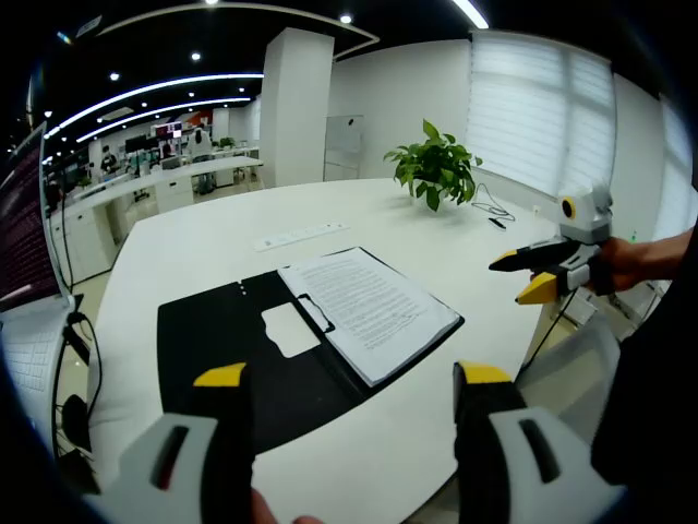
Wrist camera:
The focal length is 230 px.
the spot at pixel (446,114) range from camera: 2.1 meters.
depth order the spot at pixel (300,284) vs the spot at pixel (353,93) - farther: The spot at pixel (353,93).
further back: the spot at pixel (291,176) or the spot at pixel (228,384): The spot at pixel (291,176).
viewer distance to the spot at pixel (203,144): 3.2 meters.
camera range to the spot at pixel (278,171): 2.7 meters.
